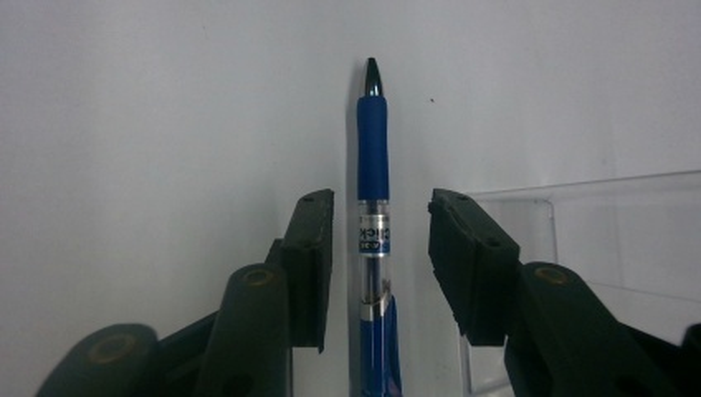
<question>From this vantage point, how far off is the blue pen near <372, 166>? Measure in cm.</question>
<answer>12.7 centimeters.</answer>
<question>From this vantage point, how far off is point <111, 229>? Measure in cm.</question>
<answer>10.7 centimeters.</answer>
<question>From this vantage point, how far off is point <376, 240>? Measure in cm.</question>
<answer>12.5 centimeters.</answer>
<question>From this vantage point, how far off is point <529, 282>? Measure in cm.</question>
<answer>6.5 centimeters.</answer>
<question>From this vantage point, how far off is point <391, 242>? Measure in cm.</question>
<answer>14.0 centimeters.</answer>
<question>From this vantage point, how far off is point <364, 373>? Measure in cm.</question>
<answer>12.5 centimeters.</answer>
